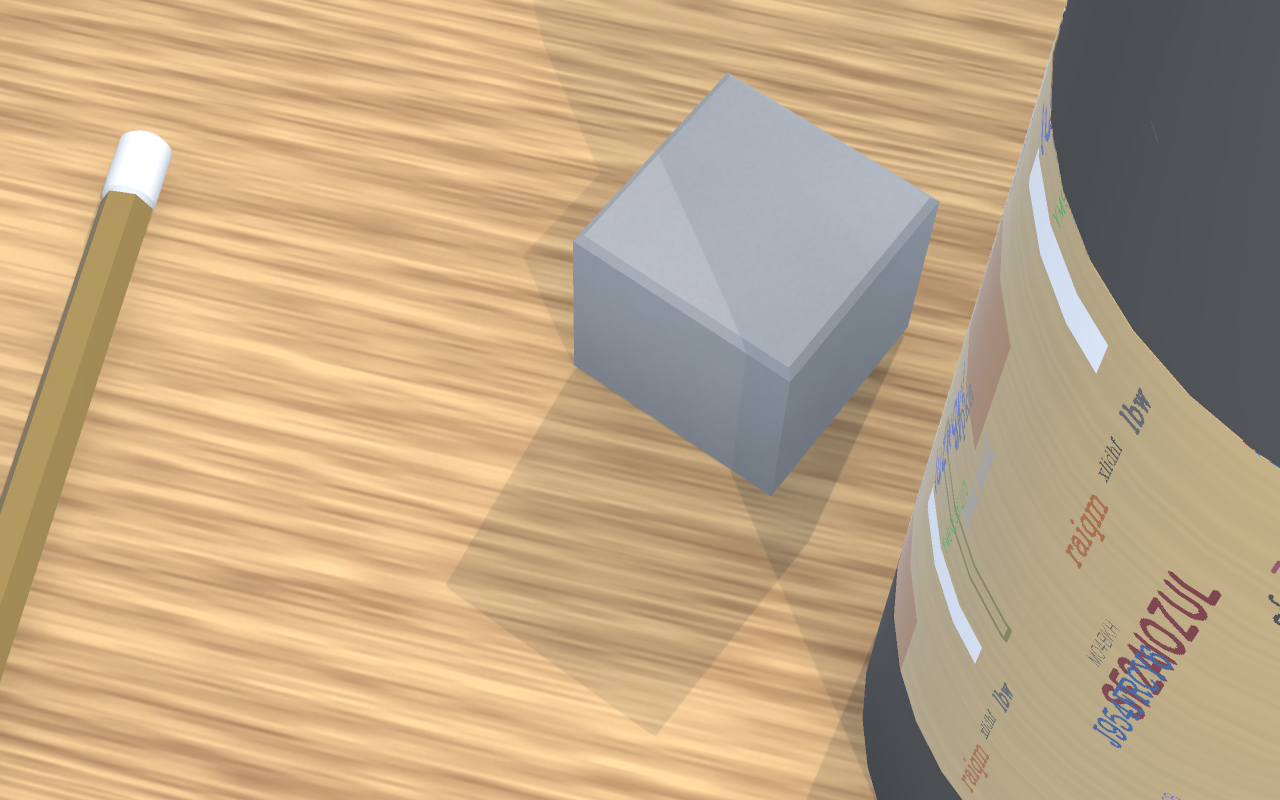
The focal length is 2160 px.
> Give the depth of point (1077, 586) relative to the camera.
0.222m
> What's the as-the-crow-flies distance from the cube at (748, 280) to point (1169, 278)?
0.149m
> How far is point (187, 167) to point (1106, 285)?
0.228m
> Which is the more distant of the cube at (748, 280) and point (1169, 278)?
the cube at (748, 280)
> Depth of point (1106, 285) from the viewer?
0.189m
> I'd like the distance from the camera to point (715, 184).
0.332m
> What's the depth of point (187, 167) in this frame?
0.380m
